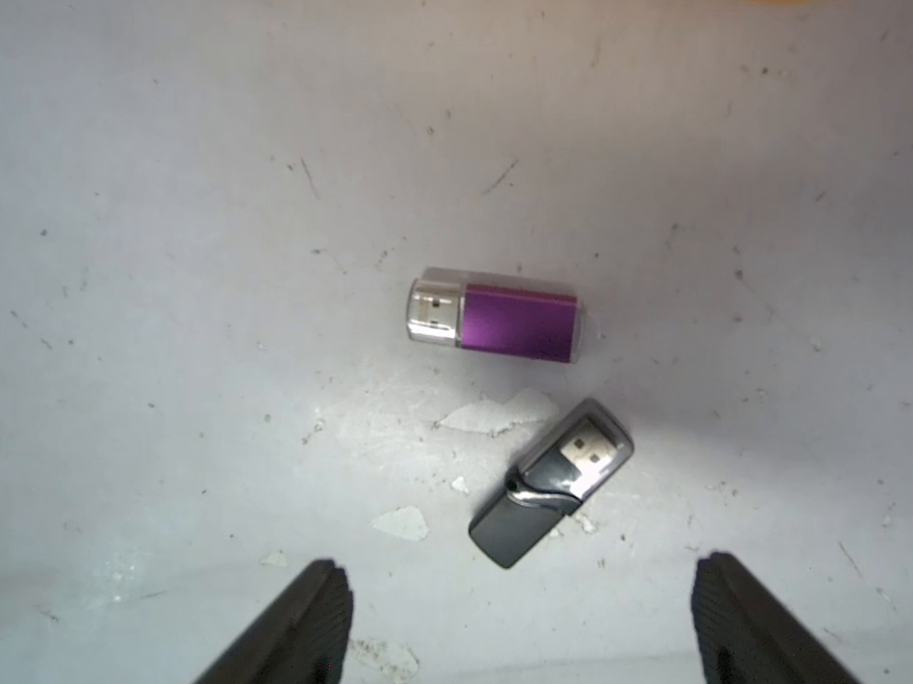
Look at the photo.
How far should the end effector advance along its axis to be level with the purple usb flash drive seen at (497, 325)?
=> 5.6 centimetres
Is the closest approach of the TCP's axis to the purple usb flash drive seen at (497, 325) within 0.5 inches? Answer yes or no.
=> no
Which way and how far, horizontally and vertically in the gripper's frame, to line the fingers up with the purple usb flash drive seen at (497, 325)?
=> 0.6 centimetres to the left / 2.4 centimetres up
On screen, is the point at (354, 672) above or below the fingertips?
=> below
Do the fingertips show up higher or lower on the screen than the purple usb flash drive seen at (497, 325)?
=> lower
